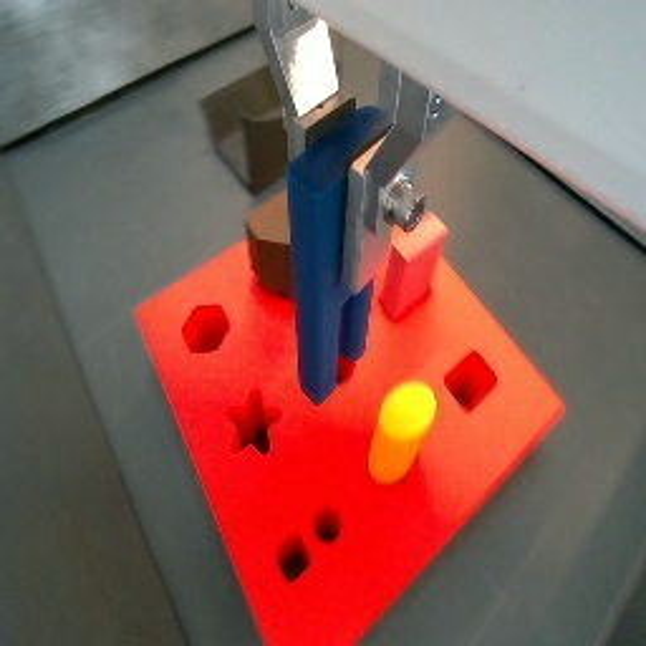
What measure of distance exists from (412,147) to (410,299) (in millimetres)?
205

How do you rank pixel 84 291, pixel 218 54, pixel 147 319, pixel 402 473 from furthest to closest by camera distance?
pixel 218 54
pixel 84 291
pixel 147 319
pixel 402 473

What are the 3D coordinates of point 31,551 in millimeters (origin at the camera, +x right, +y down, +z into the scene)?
(-162, 96, 223)

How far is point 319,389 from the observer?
18.4cm

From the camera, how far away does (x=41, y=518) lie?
0.778 ft

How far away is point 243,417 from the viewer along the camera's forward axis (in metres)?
0.28

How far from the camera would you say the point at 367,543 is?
0.24 m

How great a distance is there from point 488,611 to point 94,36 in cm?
61.3

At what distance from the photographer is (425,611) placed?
26.4 centimetres

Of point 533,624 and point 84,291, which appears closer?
point 533,624

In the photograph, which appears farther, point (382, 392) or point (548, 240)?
point (548, 240)

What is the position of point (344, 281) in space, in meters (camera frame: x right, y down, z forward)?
(0.010, -0.012, 0.143)

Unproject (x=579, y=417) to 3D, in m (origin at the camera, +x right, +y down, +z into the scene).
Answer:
(0.220, 0.058, 0.327)

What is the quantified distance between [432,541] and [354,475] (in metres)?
0.06

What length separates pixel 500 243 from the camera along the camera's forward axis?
0.41 metres

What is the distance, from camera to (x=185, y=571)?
272 millimetres

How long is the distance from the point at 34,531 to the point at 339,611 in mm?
181

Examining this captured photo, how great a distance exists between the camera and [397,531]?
23.9cm

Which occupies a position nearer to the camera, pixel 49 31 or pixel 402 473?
pixel 402 473

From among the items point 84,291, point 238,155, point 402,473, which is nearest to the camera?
point 402,473

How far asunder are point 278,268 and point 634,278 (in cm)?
36.4

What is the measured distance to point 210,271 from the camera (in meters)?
0.32

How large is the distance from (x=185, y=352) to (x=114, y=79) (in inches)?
14.31
